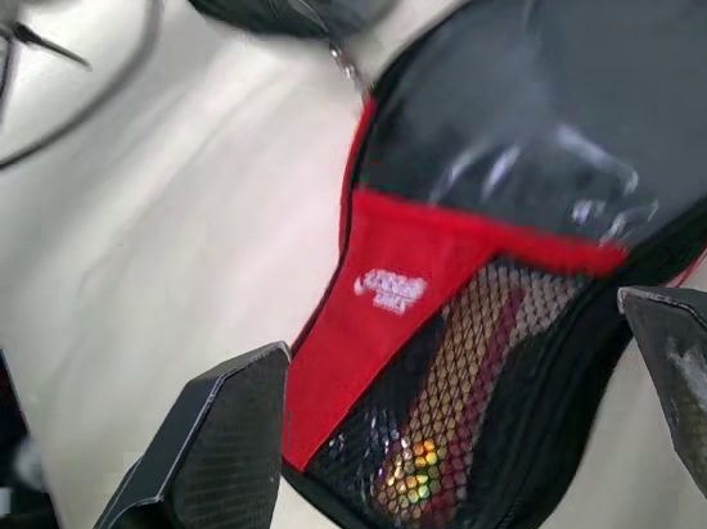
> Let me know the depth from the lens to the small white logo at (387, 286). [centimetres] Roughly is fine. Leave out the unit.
19
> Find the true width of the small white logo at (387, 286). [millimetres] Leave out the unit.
13
